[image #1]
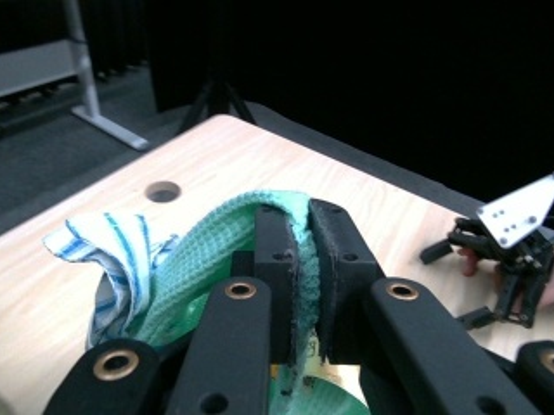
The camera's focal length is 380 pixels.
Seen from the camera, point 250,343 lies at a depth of 5.8 centimetres.
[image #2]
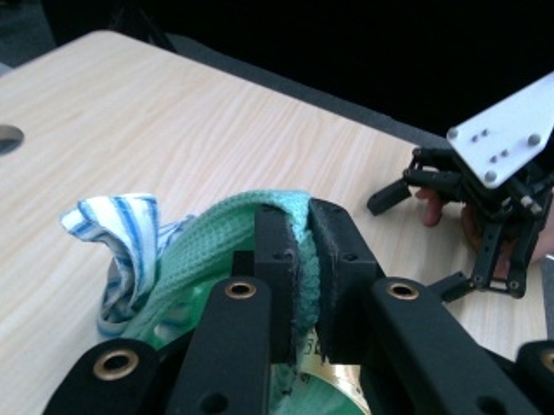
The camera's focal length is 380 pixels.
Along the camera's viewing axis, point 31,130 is 36.5 centimetres out.
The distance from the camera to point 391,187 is 34.9 centimetres.
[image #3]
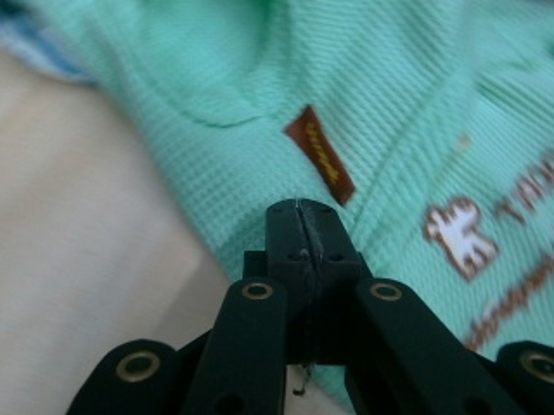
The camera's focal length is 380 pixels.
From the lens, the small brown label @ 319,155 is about 10.1 centimetres away.
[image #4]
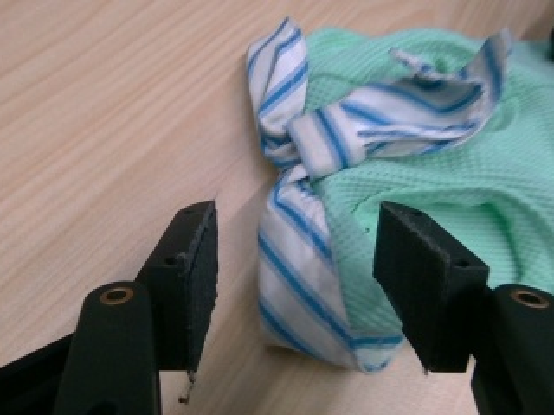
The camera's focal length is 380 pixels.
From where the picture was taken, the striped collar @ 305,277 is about 10.1 centimetres away.
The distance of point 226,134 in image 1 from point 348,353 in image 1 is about 62.2 centimetres.
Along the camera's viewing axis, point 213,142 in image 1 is 64.5 centimetres out.
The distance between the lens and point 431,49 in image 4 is 17.2 centimetres.
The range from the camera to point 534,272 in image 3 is 10.1 centimetres.
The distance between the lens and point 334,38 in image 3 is 11.0 centimetres.
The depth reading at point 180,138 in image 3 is 9.8 centimetres.
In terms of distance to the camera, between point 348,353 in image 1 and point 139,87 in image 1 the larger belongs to point 139,87 in image 1.
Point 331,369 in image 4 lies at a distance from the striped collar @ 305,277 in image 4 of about 4.2 centimetres.
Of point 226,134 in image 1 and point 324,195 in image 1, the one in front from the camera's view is point 324,195 in image 1.
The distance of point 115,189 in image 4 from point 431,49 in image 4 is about 15.1 centimetres.
